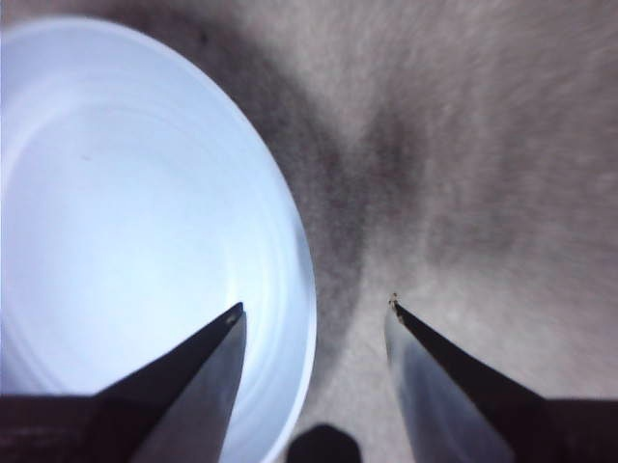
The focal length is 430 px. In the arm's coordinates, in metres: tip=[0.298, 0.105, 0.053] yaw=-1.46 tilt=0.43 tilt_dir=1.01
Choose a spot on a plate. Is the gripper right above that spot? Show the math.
Plate: at (151, 217)
Spot straight below the gripper: (361, 294)
Error right in the picture ≈ -0.092 m
Error up in the picture ≈ 0.027 m
Picture right, in the arm's axes = (cos(yaw), sin(yaw)) = (cos(-1.46), sin(-1.46)) = (0.111, -0.994)
Picture up, in the arm's axes = (-sin(yaw), cos(yaw)) = (0.994, 0.111)
Move = error right * picture right + error up * picture up = -0.092 * (0.111, -0.994) + 0.027 * (0.994, 0.111) = (0.017, 0.094) m
Target = tip + move = (0.298, 0.105) + (0.017, 0.094) = (0.315, 0.199) m
Length of the move = sqrt(0.017^2 + 0.094^2) = 0.096 m
Lined up (within 0.02 m)? 0.096 >= 0.02, so no
